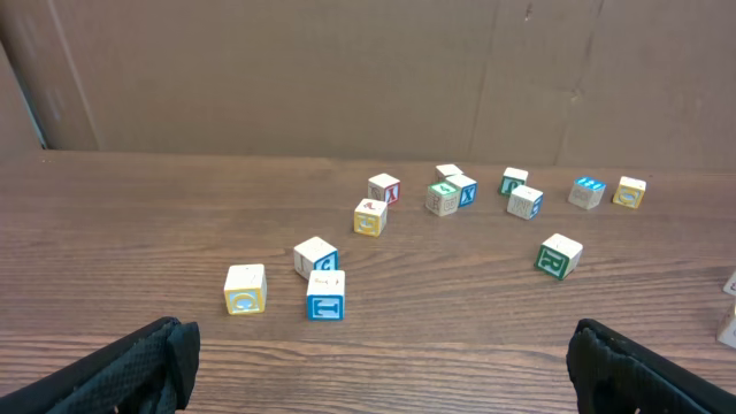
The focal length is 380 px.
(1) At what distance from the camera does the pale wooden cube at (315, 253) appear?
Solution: 346 millimetres
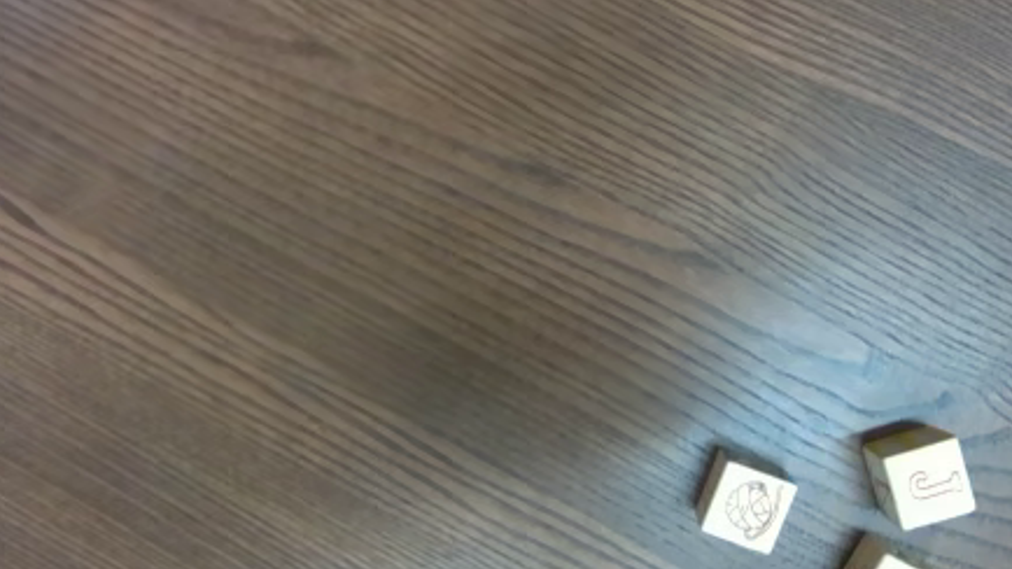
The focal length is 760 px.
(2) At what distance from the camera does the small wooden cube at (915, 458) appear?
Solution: 289 millimetres
